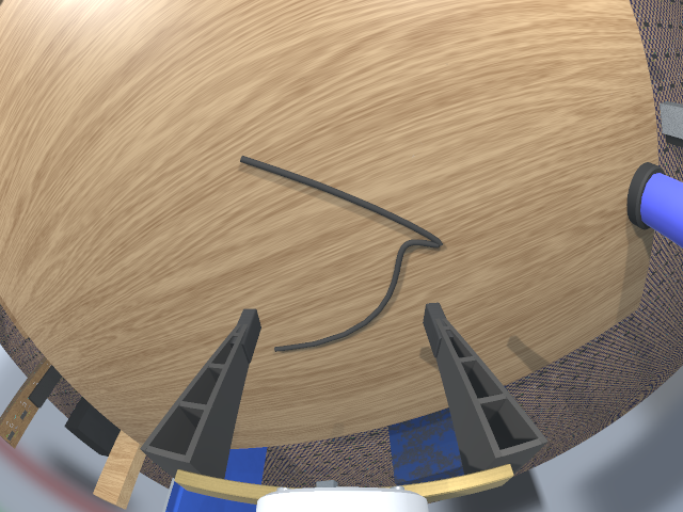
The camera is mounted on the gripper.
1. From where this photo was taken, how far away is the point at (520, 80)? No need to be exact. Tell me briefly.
Estimated at 192 mm.
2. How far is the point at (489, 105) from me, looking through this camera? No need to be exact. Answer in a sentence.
It's about 205 mm away.
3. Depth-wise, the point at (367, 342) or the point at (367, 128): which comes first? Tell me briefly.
Closer: the point at (367, 128)
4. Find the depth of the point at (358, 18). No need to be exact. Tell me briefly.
175 mm from the camera.
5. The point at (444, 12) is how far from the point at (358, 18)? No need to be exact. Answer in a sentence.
It comes to 73 mm.
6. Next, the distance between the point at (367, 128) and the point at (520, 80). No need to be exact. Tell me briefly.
Around 151 mm.
